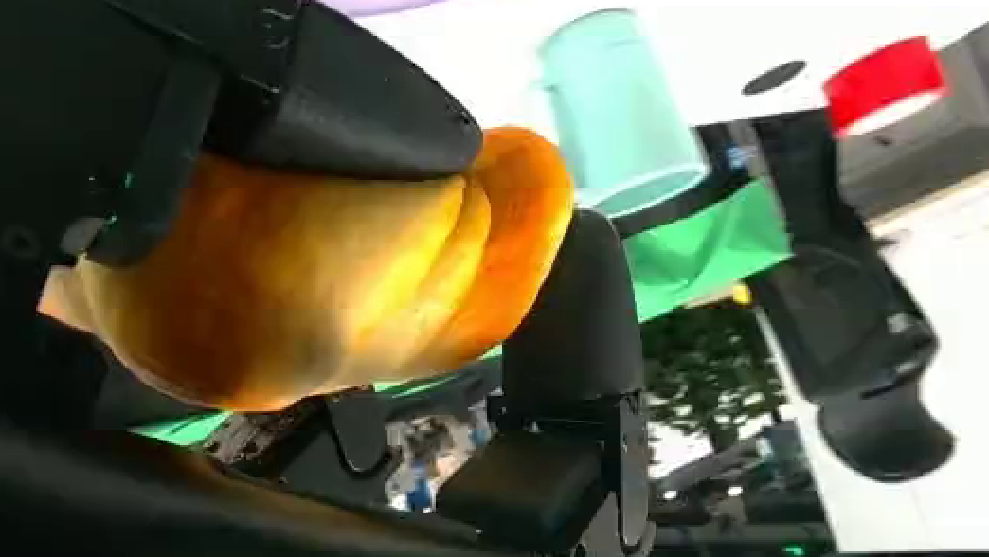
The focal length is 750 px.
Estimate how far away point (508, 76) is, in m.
0.44
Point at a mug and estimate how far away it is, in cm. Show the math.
Pixel: (622, 105)
Edge pixels: (577, 20), (653, 204)
Size in pixels = sqrt((653 - 577)^2 + (204 - 20)^2) = 199 px
True size ≈ 11.1 cm
Depth = focal length * true size / size in pixels = 750 * 11.1 / 199 = 41.8 cm
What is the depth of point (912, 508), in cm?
243.4
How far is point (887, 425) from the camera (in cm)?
143.1
